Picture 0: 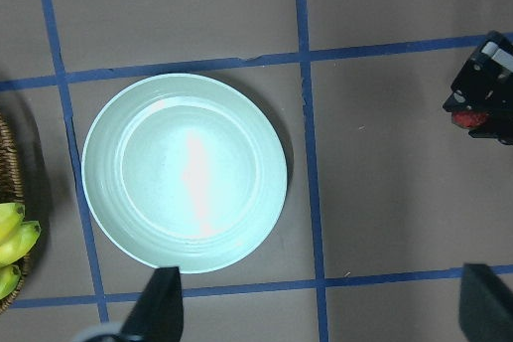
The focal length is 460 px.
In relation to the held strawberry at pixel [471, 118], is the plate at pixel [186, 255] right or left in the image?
Left.

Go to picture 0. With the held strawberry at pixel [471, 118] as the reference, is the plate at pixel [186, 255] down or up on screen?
Down.

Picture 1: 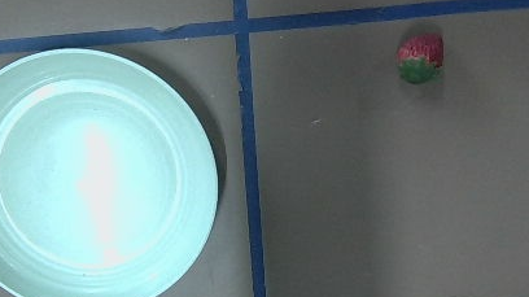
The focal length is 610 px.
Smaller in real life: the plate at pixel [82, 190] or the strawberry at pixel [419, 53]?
The strawberry.

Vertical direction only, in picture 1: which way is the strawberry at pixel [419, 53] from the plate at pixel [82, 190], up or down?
Up.

